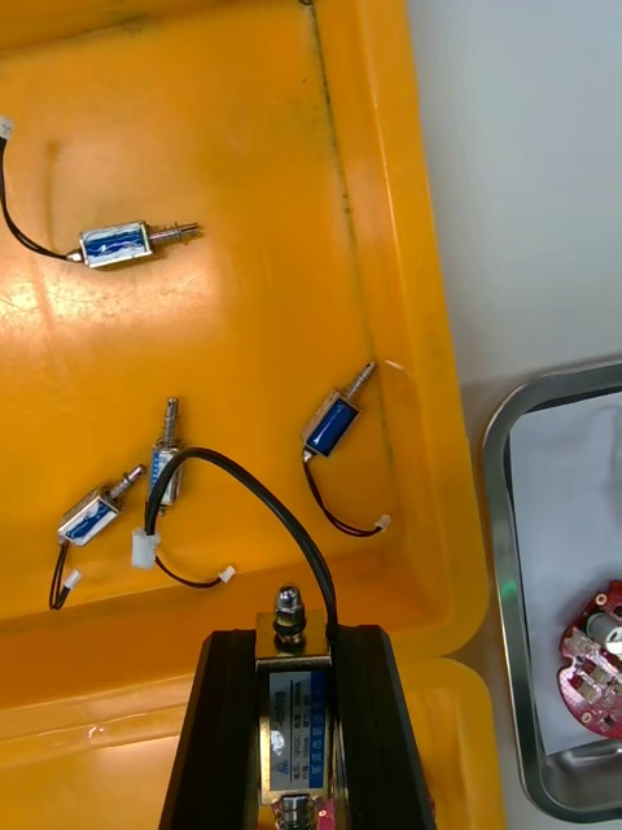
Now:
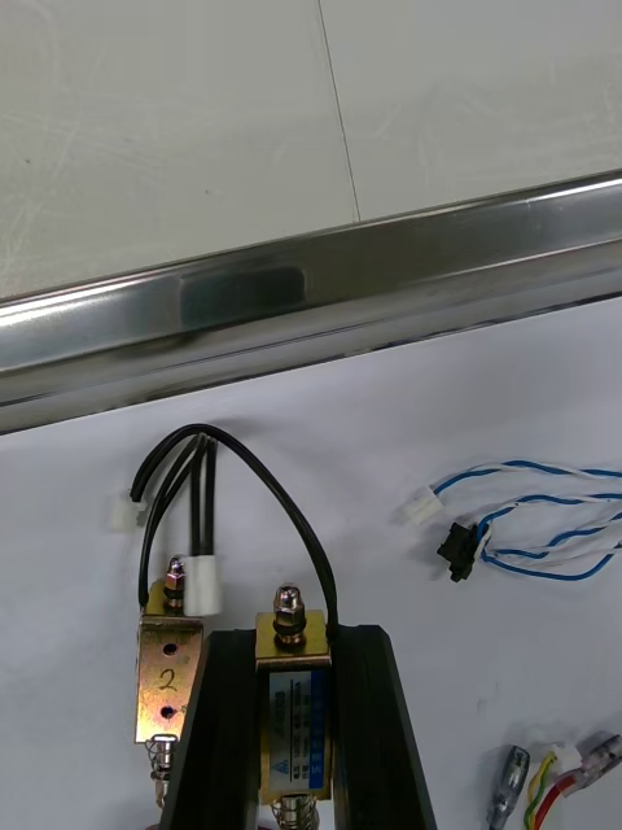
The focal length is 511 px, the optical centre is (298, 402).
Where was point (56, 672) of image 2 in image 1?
[588, 502]
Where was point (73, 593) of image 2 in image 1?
[603, 467]
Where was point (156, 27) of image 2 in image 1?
out of view
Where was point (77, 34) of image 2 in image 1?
out of view
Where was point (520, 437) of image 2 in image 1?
out of view
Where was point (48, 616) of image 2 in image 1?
[591, 476]
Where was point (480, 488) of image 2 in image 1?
out of view
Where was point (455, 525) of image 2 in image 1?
out of view
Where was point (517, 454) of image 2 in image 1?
out of view
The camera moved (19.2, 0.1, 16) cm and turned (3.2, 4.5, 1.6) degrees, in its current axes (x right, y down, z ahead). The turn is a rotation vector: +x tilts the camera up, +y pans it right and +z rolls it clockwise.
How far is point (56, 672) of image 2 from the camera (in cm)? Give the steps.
In image 1: (588, 502)
Lens distortion: small
Without the rotation = (588, 502) rotated by (-3.2, -4.5, -1.6) degrees = (543, 520)
Shift in x = 543 - 56 = 487 px
Pixels from centre = 543 - 298 = 245 px
Depth = (focal length · move right - pixels from centre · move ahead) / shift = (511 · 19.2 - 245 · 16) / 487 = (9811.2 - 3920) / 487 = 5891.2 / 487 = 12.1 cm
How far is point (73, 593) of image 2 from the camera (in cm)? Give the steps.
In image 1: (603, 467)
Lens distortion: small
Without the rotation = (603, 467) rotated by (-3.2, -4.5, -1.6) degrees = (555, 485)
Shift in x = 555 - 73 = 482 px
Pixels from centre = 555 - 298 = 257 px
Depth = (focal length · move right - pixels from centre · move ahead) / shift = (511 · 19.2 - 257 · 16) / 482 = (9811.2 - 4112) / 482 = 5699.2 / 482 = 11.8 cm
